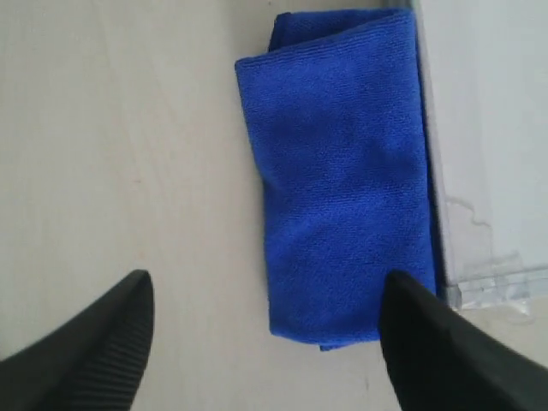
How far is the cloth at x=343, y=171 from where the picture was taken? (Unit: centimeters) about 19.9 centimeters
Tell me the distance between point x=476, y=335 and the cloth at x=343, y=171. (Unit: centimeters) about 11.9 centimeters
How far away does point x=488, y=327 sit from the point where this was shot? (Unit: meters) about 0.240 meters
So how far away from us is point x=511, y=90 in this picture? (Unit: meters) about 0.232 meters
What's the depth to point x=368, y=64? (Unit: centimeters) about 19.1 centimeters
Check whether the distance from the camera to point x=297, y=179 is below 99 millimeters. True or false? false
